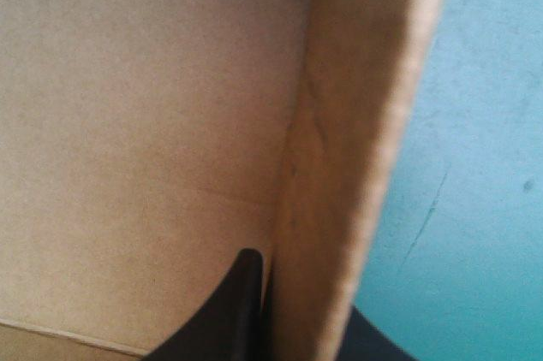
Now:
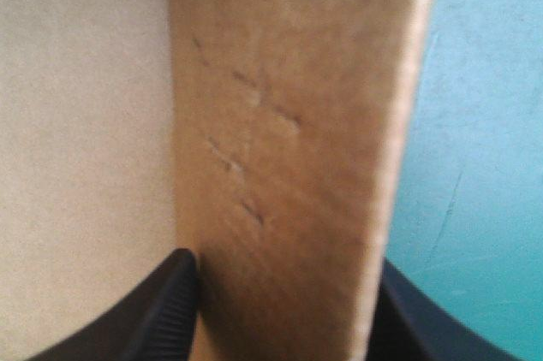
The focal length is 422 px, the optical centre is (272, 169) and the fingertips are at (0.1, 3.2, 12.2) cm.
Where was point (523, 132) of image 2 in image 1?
[509, 140]
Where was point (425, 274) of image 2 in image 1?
[403, 269]
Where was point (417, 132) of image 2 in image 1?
[409, 128]
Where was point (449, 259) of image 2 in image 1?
[427, 256]
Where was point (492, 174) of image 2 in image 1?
[476, 178]
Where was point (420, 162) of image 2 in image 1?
[409, 158]
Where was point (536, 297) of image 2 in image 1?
[506, 304]
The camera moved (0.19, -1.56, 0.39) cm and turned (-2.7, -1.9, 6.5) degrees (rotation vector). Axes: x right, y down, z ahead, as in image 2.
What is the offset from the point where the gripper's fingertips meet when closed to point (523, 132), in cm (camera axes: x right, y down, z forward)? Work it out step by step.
In image 1: (509, 140)
Lens distortion: small
With the camera's turn undone = (509, 140) rotated by (2.7, 1.9, -6.5) degrees = (523, 91)
Parallax in y = 91 - 132 = -41 px
Pixels from centre = 91 - 169 = -78 px
Depth = (focal length * move down - pixels from centre * move ahead) / parallax = (422 * (-1.56) - (-78) * 0.39) / (-41) = (-658.32 - (-30.42)) / (-41) = -627.9 / (-41) = 15.3 cm
Right of the camera = (x - centre x) * depth / focal length = (523 - 272) * 15.3 / 422 = 9.1 cm
Down from the camera = (y - centre y) * depth / focal length = (132 - 169) * 15.3 / 422 = -1.3 cm
Offset = (right, down, depth) - fingertips = (9.1, -1.3, 15.3) - (0.1, 3.2, 12.2) = (9.0, -4.5, 3.1) cm
Is that point where the fingertips would close? no
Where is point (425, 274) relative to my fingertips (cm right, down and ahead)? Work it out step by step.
In image 1: (403, 269)
Lens distortion: small
With the camera's turn undone = (403, 269) rotated by (2.7, 1.9, -6.5) degrees = (427, 233)
Parallax in y = 233 - 274 = -41 px
Pixels from centre = 233 - 169 = 64 px
Depth = (focal length * move down - pixels from centre * move ahead) / parallax = (422 * (-1.56) - 64 * 0.39) / (-41) = (-658.32 - 24.96) / (-41) = -683.28 / (-41) = 16.7 cm
Right of the camera = (x - centre x) * depth / focal length = (425 - 272) * 16.7 / 422 = 6.1 cm
Down from the camera = (y - centre y) * depth / focal length = (274 - 169) * 16.7 / 422 = 4.2 cm
Offset = (right, down, depth) - fingertips = (6.1, 4.2, 16.7) - (0.1, 3.2, 12.2) = (6.0, 1.0, 4.5) cm
Is that point where the fingertips would close? no
